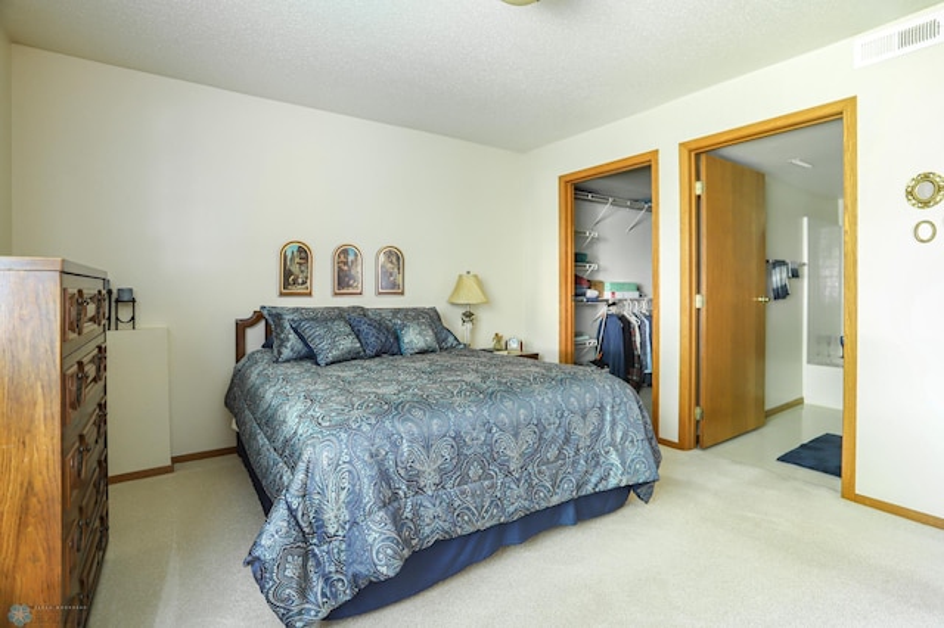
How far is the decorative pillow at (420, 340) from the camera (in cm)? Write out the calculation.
Edges: (397, 337), (436, 337)
Actual size ≈ 27.0 cm
Size in the image = 436 - 397 = 39 px
Focal length ≈ 490 px
Depth = focal length × actual size / size in the image = 490 × 27.0 / 39 = 339.2 cm
